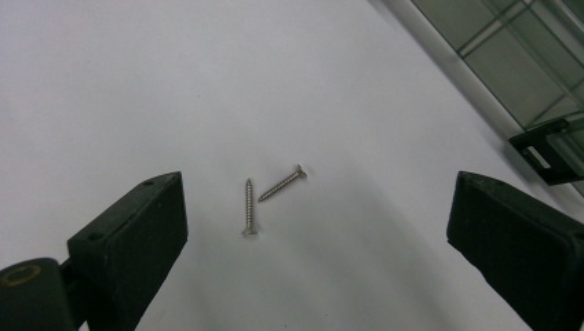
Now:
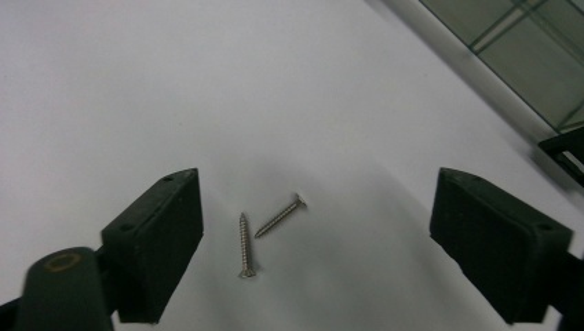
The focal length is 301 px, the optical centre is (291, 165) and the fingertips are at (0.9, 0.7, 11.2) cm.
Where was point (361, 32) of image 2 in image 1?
[364, 31]
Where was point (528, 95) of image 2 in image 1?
[503, 97]
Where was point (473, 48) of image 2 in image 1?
[460, 53]
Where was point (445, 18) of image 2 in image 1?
[438, 25]
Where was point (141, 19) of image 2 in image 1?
out of view
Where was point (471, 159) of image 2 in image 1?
[453, 152]
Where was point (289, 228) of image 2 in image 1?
[289, 195]
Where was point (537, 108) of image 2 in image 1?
[511, 110]
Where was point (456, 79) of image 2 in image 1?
[444, 79]
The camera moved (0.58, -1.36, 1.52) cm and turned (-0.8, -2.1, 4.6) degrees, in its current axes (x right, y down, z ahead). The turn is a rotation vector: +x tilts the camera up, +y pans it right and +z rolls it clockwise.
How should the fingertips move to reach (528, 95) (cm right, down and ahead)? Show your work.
Match in image 1: (503, 97)
Lens distortion: small
Corrected for the turn = (503, 97) rotated by (0.8, 2.1, -4.6) degrees = (514, 73)
Shift in y = 73 - 95 = -22 px
Pixels from centre = 73 - 165 = -92 px
Depth = (focal length · move down - pixels from centre · move ahead) / shift = (301 · (-1.36) - (-92) · 1.52) / (-22) = (-409.36 - (-139.84)) / (-22) = -269.52 / (-22) = 12.3 cm
Right of the camera = (x - centre x) · depth / focal length = (528 - 291) · 12.3 / 301 = 9.7 cm
Down from the camera = (y - centre y) · depth / focal length = (95 - 165) · 12.3 / 301 = -2.9 cm
Offset = (right, down, depth) - fingertips = (9.7, -2.9, 12.3) - (0.9, 0.7, 11.2) = (8.8, -3.6, 1.1) cm
Is that point where the fingertips would close? no
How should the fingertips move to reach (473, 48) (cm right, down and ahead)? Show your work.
Match in image 1: (460, 53)
Lens distortion: small, but the shift is too small to rely on once the turn is undone
Depth ≈ 12.4 cm
Right of the camera = (x - centre x) · depth / focal length = (473 - 291) · 12.4 / 301 = 7.5 cm
Down from the camera = (y - centre y) · depth / focal length = (48 - 165) · 12.4 / 301 = -4.8 cm
Offset = (right, down, depth) - fingertips = (7.5, -4.8, 12.4) - (0.9, 0.7, 11.2) = (6.6, -5.5, 1.2) cm
Is that point where the fingertips would close? no
